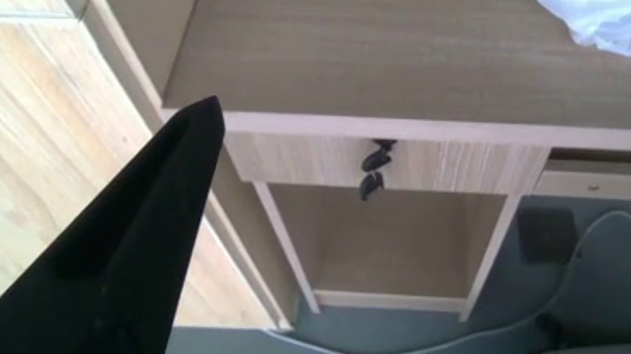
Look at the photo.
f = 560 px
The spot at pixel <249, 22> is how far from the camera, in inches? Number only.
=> 19.3
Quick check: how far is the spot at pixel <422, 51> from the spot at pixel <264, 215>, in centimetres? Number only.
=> 39.8
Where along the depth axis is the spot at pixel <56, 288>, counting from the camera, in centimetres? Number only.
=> 8.4
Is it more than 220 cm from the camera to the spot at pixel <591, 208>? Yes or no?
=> no
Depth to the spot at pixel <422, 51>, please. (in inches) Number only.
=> 18.0
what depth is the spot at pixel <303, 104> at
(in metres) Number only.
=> 0.443
